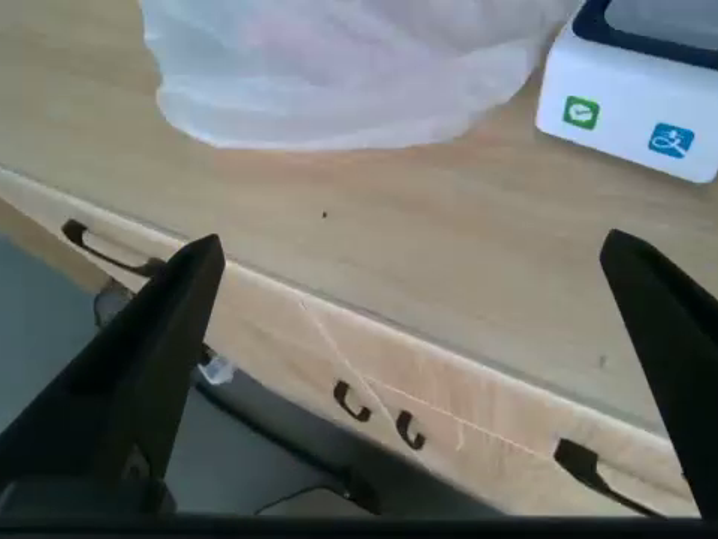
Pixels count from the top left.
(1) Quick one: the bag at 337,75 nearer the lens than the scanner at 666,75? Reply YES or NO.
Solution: NO
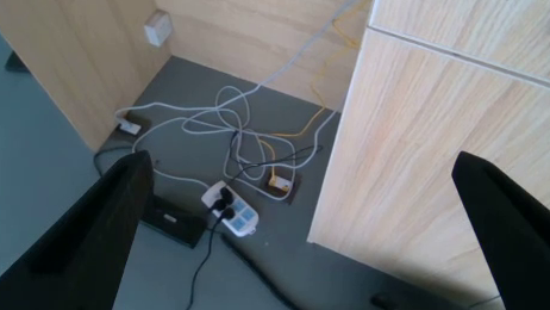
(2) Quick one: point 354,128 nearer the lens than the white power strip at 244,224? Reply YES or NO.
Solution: YES
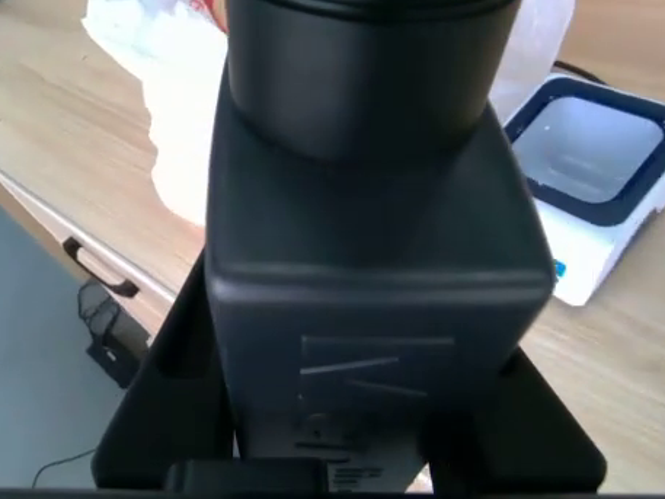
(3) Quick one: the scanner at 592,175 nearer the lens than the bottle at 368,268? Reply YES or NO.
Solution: NO
